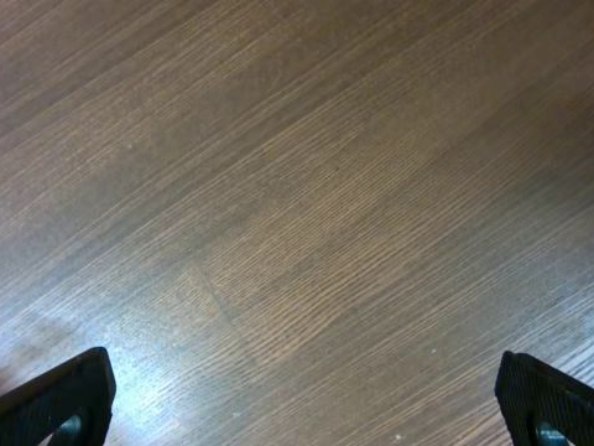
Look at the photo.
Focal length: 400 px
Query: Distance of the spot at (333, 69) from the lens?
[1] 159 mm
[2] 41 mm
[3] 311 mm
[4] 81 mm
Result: [3]
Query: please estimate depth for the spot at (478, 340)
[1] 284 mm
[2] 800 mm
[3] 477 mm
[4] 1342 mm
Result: [1]
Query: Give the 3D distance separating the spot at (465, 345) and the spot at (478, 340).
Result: 10 mm
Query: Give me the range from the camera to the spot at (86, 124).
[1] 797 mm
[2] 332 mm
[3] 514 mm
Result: [2]
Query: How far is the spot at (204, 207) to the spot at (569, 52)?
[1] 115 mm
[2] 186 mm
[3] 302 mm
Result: [3]
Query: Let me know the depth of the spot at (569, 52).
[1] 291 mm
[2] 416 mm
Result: [1]
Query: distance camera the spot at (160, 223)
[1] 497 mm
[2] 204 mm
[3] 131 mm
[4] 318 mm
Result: [4]
